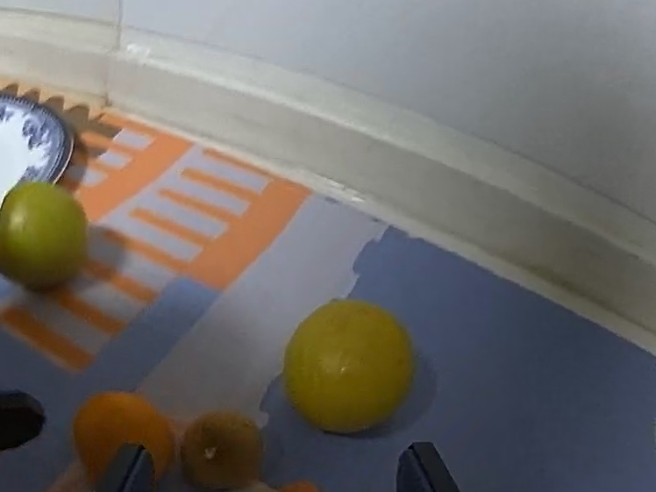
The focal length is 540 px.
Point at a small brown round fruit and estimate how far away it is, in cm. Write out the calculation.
Location: (221, 446)
Edges: (181, 451), (262, 451)
Size in pixels = 262 − 181 = 81 px
True size ≈ 2.7 cm
Distance from the camera = focal length × true size / size in pixels = 540 × 2.7 / 81 = 18.0 cm
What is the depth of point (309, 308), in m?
0.26
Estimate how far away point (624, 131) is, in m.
0.25
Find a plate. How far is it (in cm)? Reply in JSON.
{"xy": [11, 141], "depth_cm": 32.1}
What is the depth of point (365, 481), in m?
0.20
